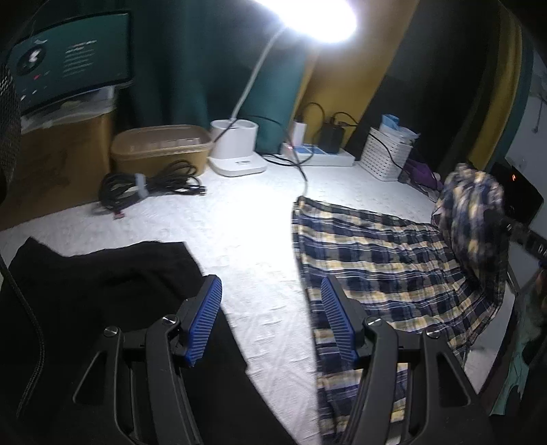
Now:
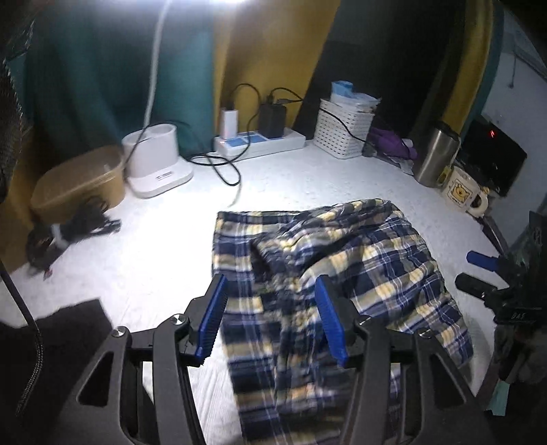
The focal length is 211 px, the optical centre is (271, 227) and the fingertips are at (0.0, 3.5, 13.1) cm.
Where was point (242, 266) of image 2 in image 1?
[318, 238]
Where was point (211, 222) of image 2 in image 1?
[287, 205]
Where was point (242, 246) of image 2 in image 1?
[318, 224]
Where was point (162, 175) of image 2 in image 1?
[241, 161]
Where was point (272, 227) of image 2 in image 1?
[339, 215]
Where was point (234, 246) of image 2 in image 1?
[311, 223]
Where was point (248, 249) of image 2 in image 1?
[322, 227]
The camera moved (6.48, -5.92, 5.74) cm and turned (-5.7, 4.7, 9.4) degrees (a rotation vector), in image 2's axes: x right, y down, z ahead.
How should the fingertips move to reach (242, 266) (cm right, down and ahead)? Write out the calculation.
In image 1: (318, 238)
Lens distortion: small
Corrected for the turn = (318, 238) rotated by (5.7, -4.7, -9.4) degrees = (300, 211)
Shift in x = 300 - 242 = 58 px
Pixels from centre = 300 - 271 = 29 px
Depth = (focal length * move right - pixels from centre * move ahead) / shift = (211 * 6.48 - 29 * 5.74) / 58 = (1367.28 - 166.46) / 58 = 1200.82 / 58 = 20.7 cm
Right of the camera ~ -2.9 cm
Down from the camera ~ 4.0 cm
From the fingertips = (right, down, depth) - fingertips = (-2.9, 4.0, 20.7) - (0.0, 3.5, 13.1) = (-2.9, 0.5, 7.6) cm
Would closing now pinch that exact spot? no
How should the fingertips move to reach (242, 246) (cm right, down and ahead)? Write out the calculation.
In image 1: (318, 224)
Lens distortion: small
Corrected for the turn = (318, 224) rotated by (5.7, -4.7, -9.4) degrees = (298, 197)
Shift in x = 298 - 242 = 56 px
Pixels from centre = 298 - 271 = 27 px
Depth = (focal length * move right - pixels from centre * move ahead) / shift = (211 * 6.48 - 27 * 5.74) / 56 = (1367.28 - 154.98) / 56 = 1212.3 / 56 = 21.6 cm
Right of the camera = (x - centre x) * depth / focal length = (242 - 271) * 21.6 / 211 = -3.0 cm
Down from the camera = (y - centre y) * depth / focal length = (246 - 227) * 21.6 / 211 = 1.9 cm
From the fingertips = (right, down, depth) - fingertips = (-3.0, 1.9, 21.6) - (0.0, 3.5, 13.1) = (-3.0, -1.6, 8.5) cm
Would closing now pinch that exact spot? no
